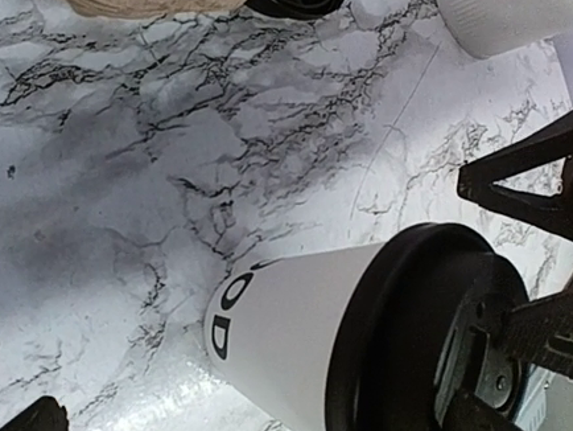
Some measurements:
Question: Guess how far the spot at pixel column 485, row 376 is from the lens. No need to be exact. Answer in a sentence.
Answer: The camera sees the spot at pixel column 485, row 376 at a depth of 12 cm.

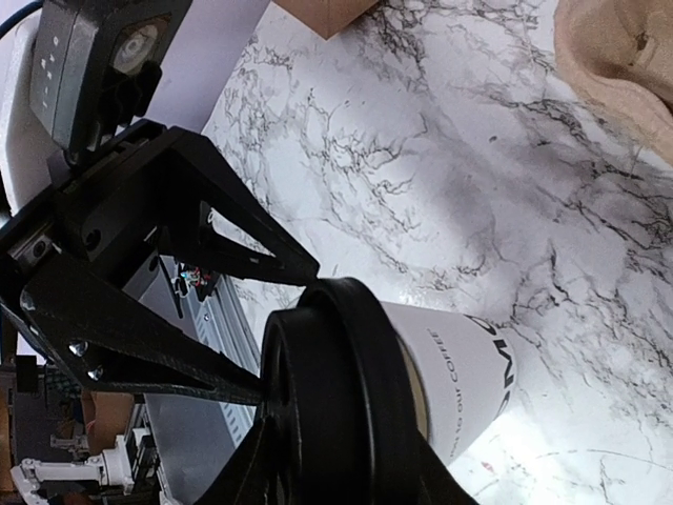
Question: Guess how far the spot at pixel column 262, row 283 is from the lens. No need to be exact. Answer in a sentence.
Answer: The camera sees the spot at pixel column 262, row 283 at a depth of 36 cm.

